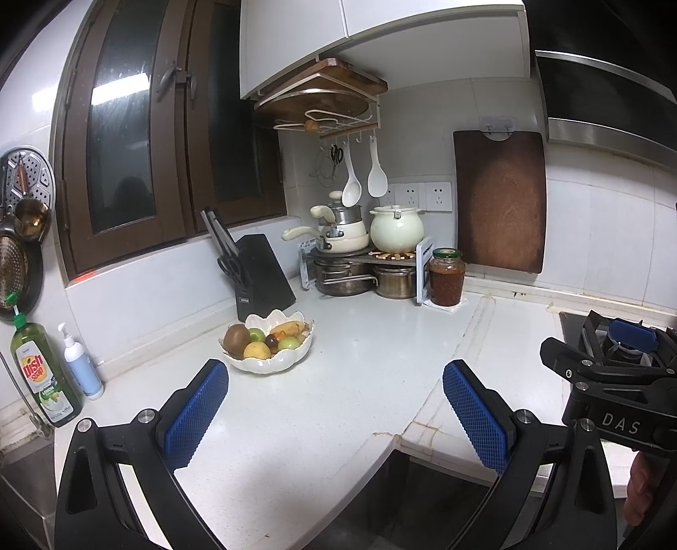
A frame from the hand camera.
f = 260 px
Question: If we cropped this photo down to only its left half, would the brown kiwi still be in it?
1. no
2. yes
Answer: 2. yes

Question: Would the yellow round fruit @ <256, 350> lead if the black knife block @ <262, 275> and the yellow round fruit @ <256, 350> got reeled in toward the camera together?
1. no
2. yes
Answer: 2. yes

Question: If this photo were printed mirror-reversed across a two-page spread, which page would the brown kiwi be on, left or right?
1. right
2. left
Answer: 1. right

